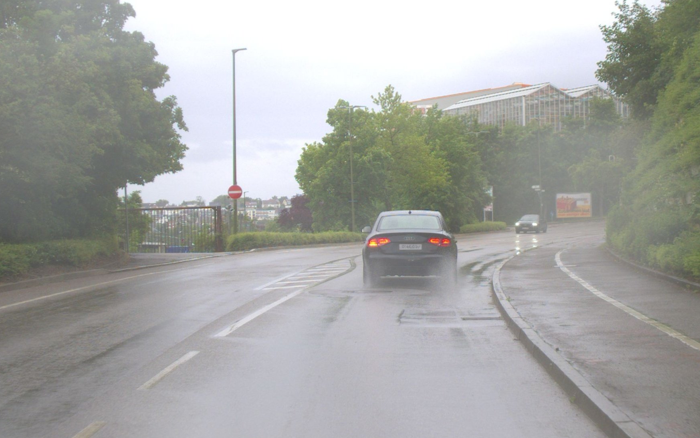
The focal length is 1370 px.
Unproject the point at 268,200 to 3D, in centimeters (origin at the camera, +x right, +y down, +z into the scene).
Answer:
(-337, -76, 5666)

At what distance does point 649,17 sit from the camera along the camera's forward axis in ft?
196

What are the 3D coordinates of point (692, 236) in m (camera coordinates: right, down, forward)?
(6.45, 0.32, 25.82)

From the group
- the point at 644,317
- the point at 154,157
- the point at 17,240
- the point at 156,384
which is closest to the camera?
the point at 156,384

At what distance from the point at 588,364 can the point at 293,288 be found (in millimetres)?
13125

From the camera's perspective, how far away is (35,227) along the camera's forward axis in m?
30.6

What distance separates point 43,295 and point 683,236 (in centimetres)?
1186

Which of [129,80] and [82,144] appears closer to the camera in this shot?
[82,144]

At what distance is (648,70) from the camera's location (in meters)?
58.9

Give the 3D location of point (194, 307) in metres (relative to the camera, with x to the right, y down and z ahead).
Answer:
(-2.23, 1.26, 19.72)

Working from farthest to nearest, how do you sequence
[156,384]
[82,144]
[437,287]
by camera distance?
[82,144] → [437,287] → [156,384]

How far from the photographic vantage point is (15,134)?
2728 centimetres

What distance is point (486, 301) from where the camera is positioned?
20.9m

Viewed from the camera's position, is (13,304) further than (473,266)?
No

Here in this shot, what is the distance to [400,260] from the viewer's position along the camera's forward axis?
2438 cm

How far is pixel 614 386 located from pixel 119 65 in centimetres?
2693

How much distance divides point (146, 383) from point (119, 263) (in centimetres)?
2170

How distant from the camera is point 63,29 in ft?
111

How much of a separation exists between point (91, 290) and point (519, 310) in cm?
915

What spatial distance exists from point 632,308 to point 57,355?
767 cm

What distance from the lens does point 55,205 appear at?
32.8 m

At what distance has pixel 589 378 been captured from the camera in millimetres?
10537
